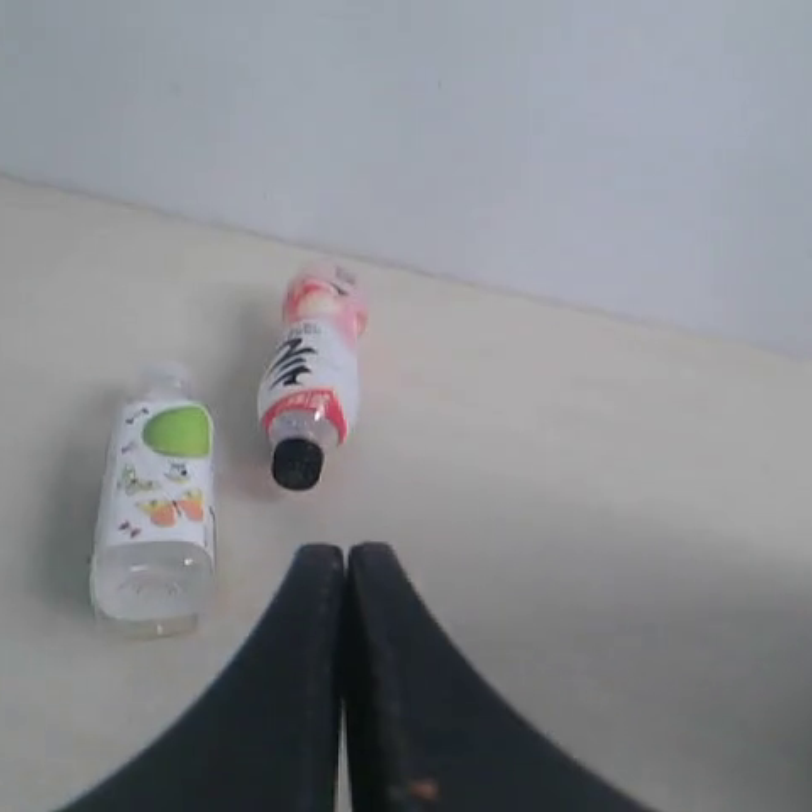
1. Is the pink-red bottle's width bigger than 4 cm?
Yep.
2. Could you tell me whether the black cap would fit into a gap 6 cm wide?
Yep.
3. Could you estimate how far the black cap is from the camera? [centimetres] No need to be exact.
Looks like 50 cm.
